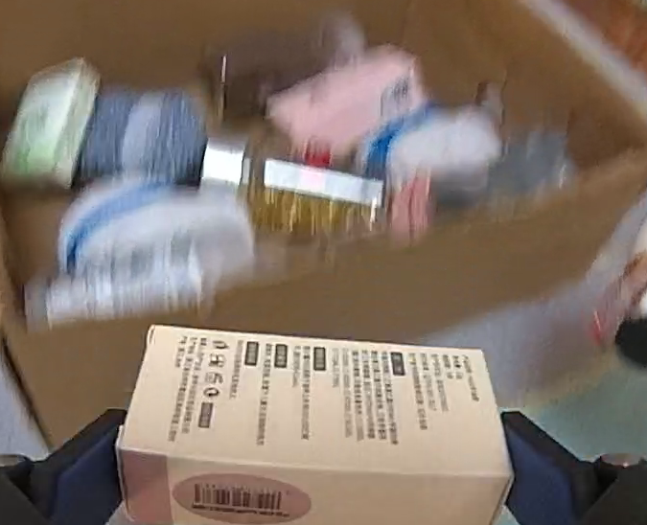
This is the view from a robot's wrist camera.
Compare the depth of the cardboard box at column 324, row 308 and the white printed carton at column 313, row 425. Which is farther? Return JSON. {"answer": "cardboard box"}
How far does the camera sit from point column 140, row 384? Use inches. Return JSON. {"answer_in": 5.3}
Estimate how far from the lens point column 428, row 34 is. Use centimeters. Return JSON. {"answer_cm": 43.4}
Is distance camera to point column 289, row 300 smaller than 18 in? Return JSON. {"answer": true}
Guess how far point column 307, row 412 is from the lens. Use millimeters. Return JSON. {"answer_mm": 133}
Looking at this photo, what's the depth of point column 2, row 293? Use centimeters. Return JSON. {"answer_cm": 20.9}
